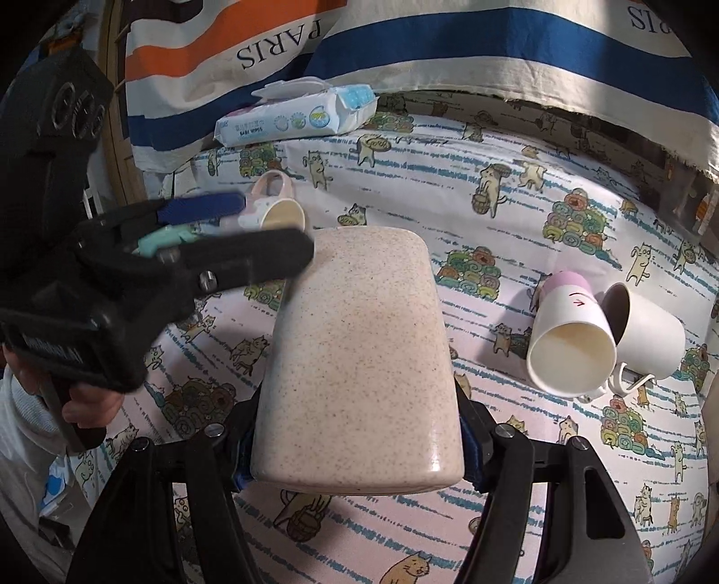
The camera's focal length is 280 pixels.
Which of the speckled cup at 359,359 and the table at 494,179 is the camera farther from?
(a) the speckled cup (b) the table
b
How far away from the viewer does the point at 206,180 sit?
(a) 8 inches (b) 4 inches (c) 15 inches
c
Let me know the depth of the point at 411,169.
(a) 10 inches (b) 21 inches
a
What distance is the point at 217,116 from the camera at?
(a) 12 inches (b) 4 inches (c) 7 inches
a
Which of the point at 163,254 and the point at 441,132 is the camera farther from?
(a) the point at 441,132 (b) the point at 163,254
a
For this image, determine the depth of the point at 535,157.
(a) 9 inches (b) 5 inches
a
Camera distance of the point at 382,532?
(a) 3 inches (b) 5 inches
b
